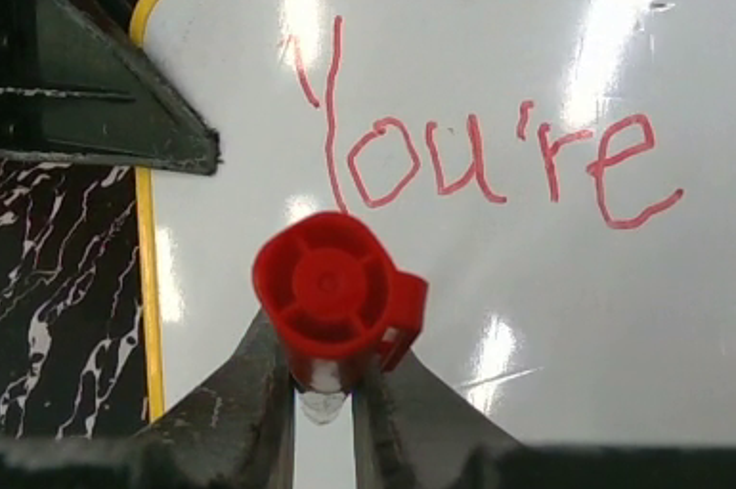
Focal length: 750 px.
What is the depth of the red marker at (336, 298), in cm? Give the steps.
Actual size ~ 1.4 cm
Endpoints: (276, 329), (396, 269)
Apparent size = sqrt((396 - 276)**2 + (329 - 269)**2) = 134 px
Distance from the camera = focal length * actual size / apparent size = 750 * 1.4 / 134 = 7.8 cm
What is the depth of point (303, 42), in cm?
24.1
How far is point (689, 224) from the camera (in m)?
0.202
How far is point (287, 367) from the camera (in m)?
0.107
